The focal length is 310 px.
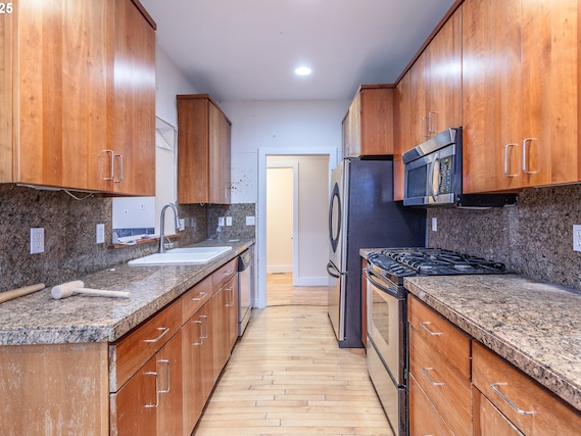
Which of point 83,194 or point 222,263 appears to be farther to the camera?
point 222,263

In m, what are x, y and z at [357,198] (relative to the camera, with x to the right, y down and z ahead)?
(0.59, -0.17, 2.73)

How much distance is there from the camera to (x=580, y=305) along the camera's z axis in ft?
3.53

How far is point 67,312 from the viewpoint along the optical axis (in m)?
1.01

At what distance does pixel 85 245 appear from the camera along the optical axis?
1.66 meters

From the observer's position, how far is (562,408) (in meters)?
0.66

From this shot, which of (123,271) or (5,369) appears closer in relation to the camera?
(5,369)

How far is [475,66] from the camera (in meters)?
1.51

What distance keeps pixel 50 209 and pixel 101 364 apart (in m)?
0.87

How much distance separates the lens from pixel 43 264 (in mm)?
1384

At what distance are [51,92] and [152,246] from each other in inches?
62.8

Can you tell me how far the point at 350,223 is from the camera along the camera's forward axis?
2.74 m

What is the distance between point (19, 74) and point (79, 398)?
1.00 metres

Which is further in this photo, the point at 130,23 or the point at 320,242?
the point at 320,242

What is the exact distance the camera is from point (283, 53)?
281 centimetres

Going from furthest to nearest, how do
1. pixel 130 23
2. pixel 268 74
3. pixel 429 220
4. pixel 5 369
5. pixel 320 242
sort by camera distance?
pixel 320 242
pixel 268 74
pixel 429 220
pixel 130 23
pixel 5 369

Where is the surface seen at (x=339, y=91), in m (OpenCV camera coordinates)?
(0.59, -1.51, 3.71)

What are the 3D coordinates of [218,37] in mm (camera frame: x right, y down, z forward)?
(-594, -1483, 2556)

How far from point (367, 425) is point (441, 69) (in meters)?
2.18

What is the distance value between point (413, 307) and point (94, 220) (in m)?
1.76

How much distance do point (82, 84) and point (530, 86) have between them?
1.71 metres

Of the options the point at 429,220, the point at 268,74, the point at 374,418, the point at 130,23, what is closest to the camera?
the point at 130,23

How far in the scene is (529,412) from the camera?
75 centimetres
